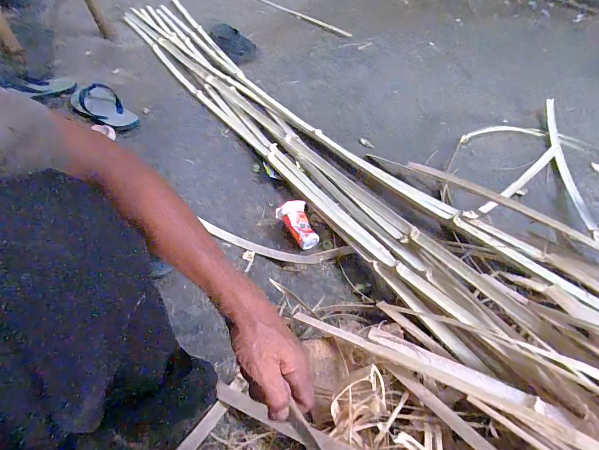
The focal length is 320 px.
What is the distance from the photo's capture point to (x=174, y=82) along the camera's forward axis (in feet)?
3.66

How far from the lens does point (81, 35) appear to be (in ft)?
4.17

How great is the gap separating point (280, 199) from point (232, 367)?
36.5 centimetres

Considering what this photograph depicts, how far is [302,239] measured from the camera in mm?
629

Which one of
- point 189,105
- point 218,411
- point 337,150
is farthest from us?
point 189,105

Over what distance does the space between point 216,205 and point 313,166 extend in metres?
0.25

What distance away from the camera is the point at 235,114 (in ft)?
3.13

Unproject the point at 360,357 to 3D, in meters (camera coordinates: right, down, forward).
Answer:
(0.089, 0.194, 0.467)

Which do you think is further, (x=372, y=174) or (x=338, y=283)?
(x=372, y=174)

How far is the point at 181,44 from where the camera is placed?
121.0 centimetres

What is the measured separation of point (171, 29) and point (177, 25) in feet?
0.09

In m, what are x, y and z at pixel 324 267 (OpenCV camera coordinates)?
(0.048, 0.082, 0.621)

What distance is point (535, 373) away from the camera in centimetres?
40.4

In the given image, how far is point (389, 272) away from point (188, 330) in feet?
1.21

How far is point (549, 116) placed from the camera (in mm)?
860

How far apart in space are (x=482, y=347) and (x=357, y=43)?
1120mm

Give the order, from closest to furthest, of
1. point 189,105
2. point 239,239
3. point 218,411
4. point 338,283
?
point 218,411, point 338,283, point 239,239, point 189,105

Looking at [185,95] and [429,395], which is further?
[185,95]

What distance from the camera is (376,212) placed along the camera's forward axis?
0.66 meters

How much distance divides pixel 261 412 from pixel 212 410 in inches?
3.05

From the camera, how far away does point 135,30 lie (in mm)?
1306

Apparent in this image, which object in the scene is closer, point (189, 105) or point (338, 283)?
point (338, 283)

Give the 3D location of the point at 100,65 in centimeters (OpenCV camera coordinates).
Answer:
(-69.6, -55.6, 111.7)
